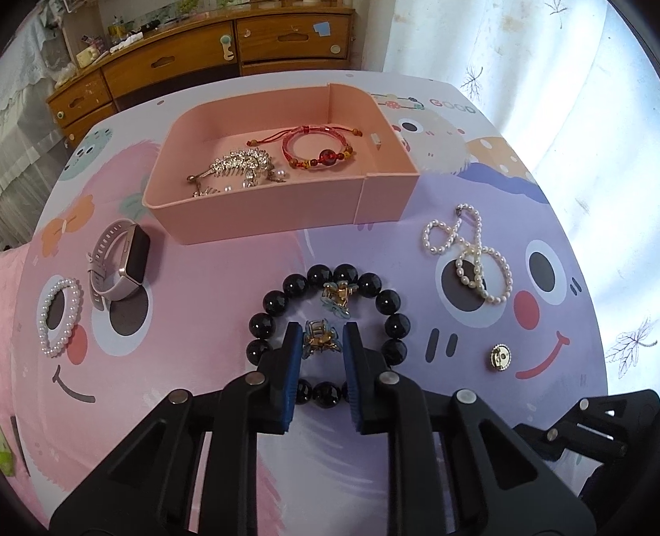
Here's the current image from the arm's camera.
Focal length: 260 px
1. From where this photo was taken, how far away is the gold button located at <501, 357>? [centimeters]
Approximately 14.1 centimeters.
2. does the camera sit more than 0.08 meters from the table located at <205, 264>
Yes.
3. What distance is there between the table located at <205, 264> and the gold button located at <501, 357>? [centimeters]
Approximately 21.6 centimeters.
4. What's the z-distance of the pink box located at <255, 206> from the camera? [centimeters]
Approximately 14.8 centimeters.
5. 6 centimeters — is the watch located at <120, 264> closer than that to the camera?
No.
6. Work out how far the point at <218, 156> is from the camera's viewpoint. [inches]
Approximately 8.1 inches.
